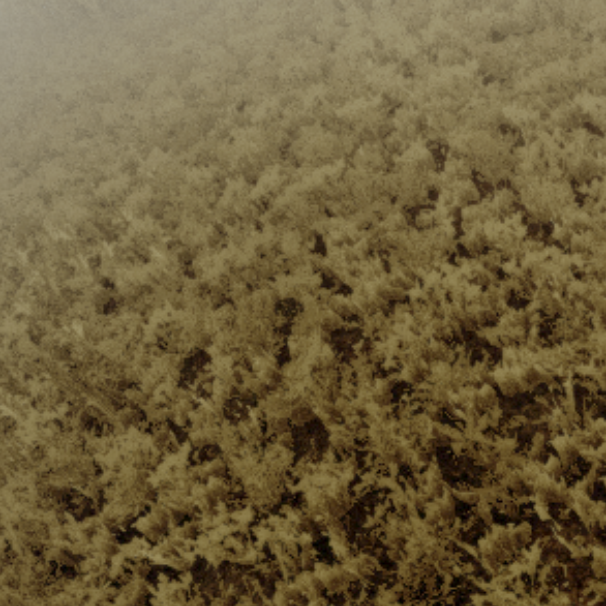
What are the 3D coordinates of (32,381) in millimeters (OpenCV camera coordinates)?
(-3119, 840, 7792)

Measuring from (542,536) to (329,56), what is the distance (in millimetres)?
8056

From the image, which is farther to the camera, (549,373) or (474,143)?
(474,143)

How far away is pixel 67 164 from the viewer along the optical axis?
12.8m

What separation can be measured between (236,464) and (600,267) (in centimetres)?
341

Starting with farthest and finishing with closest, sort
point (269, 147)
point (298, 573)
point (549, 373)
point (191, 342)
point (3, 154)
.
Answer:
point (3, 154) → point (269, 147) → point (191, 342) → point (298, 573) → point (549, 373)

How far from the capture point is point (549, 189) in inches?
251

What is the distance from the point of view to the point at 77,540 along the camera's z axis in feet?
21.2

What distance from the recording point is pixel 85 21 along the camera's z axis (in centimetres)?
1936

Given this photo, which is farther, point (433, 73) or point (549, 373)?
point (433, 73)

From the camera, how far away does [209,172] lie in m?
9.25

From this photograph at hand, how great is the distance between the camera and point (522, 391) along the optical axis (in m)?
5.67

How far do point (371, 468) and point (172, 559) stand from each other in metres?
1.84

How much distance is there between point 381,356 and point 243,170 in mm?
4141

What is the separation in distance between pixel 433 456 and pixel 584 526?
1.07 metres

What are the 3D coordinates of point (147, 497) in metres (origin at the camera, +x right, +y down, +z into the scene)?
(-1.46, 1.74, 6.57)

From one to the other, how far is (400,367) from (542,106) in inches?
139

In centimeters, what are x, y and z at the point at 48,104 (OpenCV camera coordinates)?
(-605, -472, 1490)

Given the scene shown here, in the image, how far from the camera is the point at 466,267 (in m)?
5.95

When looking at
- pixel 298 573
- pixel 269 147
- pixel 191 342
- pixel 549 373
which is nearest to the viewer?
pixel 549 373

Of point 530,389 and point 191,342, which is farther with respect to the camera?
point 191,342

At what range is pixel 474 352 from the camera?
20.1ft

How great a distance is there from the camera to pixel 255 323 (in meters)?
6.79
